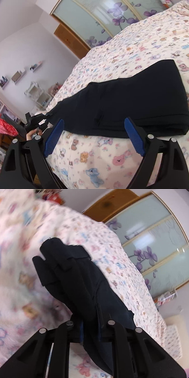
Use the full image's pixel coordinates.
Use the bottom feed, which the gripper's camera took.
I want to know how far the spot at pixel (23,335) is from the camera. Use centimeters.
6.6 cm
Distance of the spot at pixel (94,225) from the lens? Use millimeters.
490 mm
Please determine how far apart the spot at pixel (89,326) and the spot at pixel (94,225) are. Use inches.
22.9 in
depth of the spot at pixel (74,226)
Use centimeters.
29.1 cm
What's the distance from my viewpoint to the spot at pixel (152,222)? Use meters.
1.411 m
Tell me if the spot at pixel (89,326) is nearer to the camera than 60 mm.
nope
